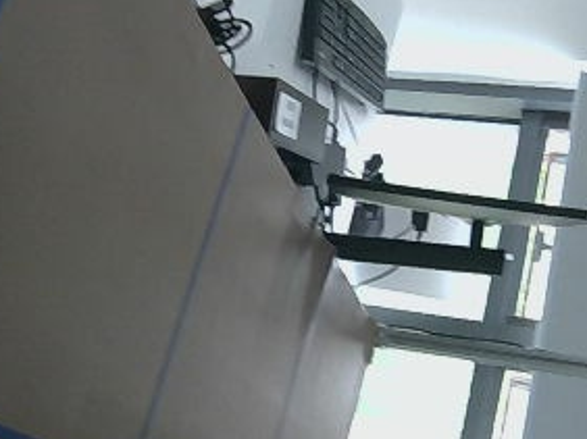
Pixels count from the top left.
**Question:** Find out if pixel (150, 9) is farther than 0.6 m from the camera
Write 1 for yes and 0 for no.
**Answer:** 1

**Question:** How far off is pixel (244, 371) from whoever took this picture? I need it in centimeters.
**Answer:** The z-distance from the camera to pixel (244, 371) is 111.3 cm.

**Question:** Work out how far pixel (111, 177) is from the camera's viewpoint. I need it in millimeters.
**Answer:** The camera is separated from pixel (111, 177) by 800 mm.

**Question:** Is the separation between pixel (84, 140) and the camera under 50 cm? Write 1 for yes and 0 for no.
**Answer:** 0

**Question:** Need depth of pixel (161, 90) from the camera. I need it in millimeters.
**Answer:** In camera coordinates, pixel (161, 90) has a depth of 865 mm.

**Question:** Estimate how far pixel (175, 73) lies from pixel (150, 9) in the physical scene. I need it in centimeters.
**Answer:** Measured point to point, pixel (150, 9) and pixel (175, 73) are 7.9 cm apart.

